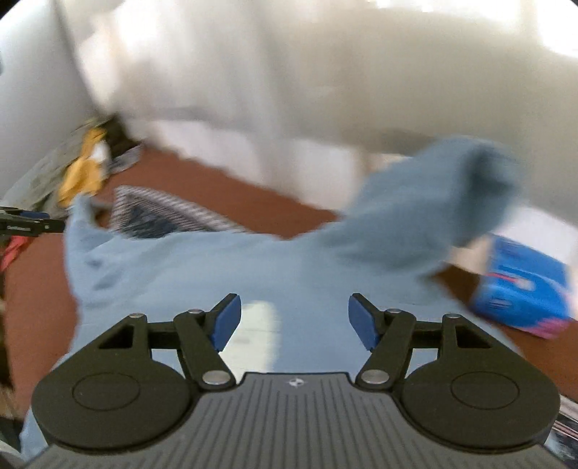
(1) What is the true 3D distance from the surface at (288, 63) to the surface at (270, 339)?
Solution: I'd say 35.0 centimetres.
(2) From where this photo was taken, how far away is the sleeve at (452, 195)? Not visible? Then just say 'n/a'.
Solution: Maybe 22.2 centimetres.
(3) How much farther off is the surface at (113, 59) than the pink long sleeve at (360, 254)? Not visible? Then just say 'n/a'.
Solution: n/a
